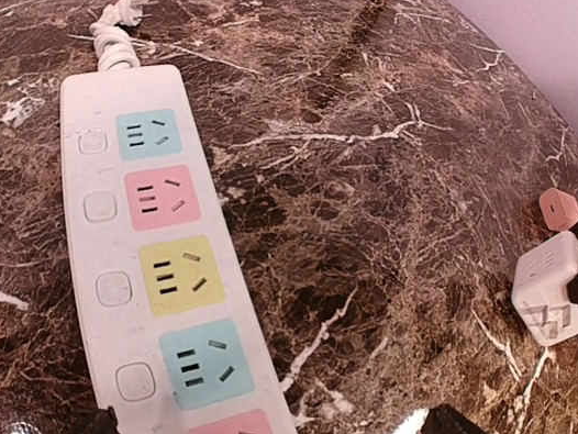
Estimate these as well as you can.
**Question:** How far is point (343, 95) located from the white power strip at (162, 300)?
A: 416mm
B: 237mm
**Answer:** B: 237mm

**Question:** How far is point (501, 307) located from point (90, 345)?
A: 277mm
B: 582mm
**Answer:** A: 277mm

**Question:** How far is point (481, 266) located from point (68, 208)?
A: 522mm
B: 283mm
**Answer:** B: 283mm

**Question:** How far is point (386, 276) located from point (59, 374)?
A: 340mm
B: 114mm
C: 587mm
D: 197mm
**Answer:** D: 197mm

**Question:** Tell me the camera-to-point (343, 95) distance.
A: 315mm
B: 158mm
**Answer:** A: 315mm

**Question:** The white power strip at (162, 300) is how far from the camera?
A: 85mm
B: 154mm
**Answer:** B: 154mm

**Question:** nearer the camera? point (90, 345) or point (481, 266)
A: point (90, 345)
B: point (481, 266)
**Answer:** A: point (90, 345)

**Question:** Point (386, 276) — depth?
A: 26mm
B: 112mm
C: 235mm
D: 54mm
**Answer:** C: 235mm

